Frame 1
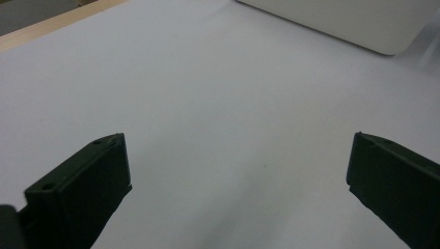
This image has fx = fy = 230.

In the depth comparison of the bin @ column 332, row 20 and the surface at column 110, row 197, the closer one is the surface at column 110, row 197.
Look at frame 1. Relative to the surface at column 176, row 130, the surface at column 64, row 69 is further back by 5.6 centimetres.
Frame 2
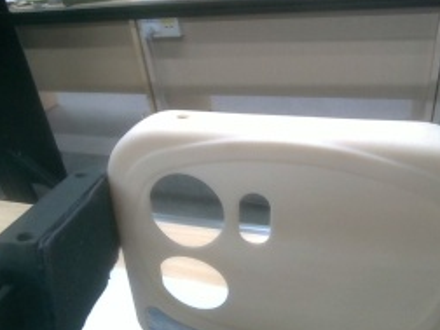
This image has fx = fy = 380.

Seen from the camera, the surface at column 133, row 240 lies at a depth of 8.2 centimetres.
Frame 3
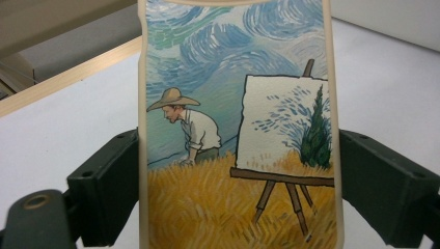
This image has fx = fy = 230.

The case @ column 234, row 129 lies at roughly 7.9 centimetres from the camera.
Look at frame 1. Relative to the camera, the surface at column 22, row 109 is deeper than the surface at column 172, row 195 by 5.3 centimetres.
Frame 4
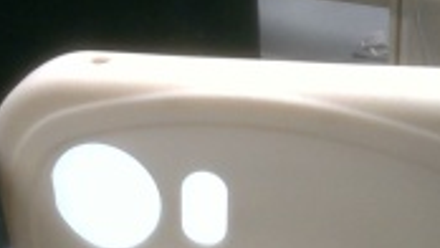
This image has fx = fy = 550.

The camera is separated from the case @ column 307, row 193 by 7.2 centimetres.
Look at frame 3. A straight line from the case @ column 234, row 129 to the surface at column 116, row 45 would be 196.3 centimetres long.
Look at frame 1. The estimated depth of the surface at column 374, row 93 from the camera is 24.2 centimetres.
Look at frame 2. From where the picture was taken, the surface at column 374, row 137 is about 6.2 centimetres away.
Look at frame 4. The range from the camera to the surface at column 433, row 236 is 7.3 centimetres.
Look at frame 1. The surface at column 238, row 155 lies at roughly 19.7 centimetres from the camera.
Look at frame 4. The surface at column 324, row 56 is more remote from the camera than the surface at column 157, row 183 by 223.0 centimetres.
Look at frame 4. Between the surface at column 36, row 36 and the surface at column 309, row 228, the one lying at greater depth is the surface at column 36, row 36.
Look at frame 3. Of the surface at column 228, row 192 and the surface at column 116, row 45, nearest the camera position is the surface at column 228, row 192.
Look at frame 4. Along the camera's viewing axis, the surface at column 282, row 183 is 7.2 centimetres out.
